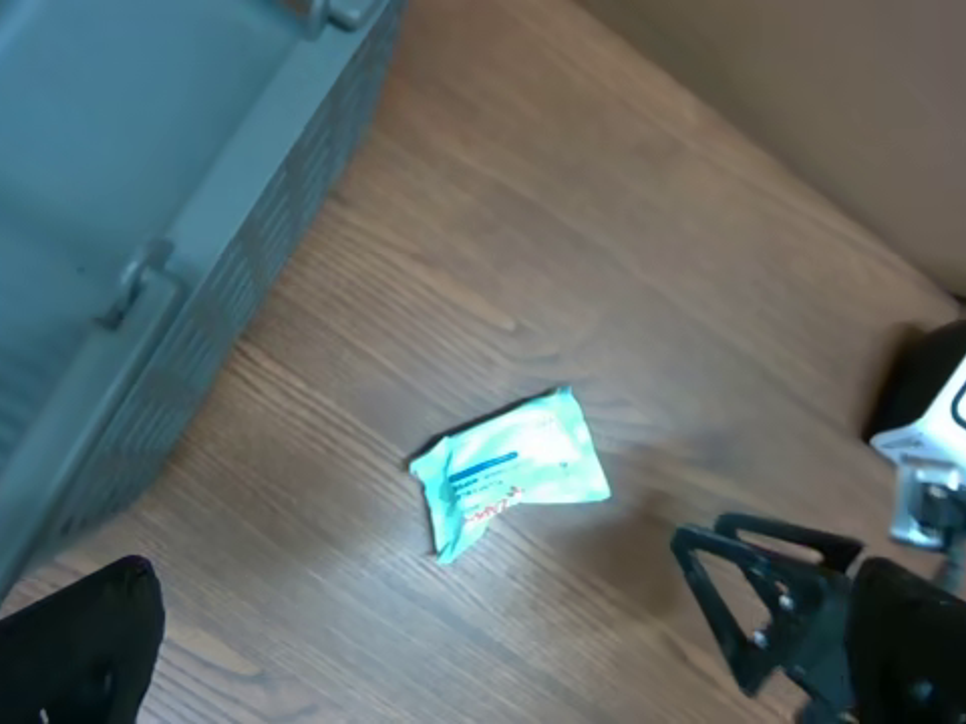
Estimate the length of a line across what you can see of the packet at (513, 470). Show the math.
Physical size ≈ 11.9 cm
Edge pixels: (427, 505), (591, 439)
Size in pixels = √((591 - 427)² + (505 - 439)²) = 177 px
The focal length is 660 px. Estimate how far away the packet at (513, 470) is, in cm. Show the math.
Depth = focal length · physical size / size in pixels = 660 · 11.9 / 177 = 44.4 cm
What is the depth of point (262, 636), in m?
0.41
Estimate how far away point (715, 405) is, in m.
0.50
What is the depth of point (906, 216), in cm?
52.7
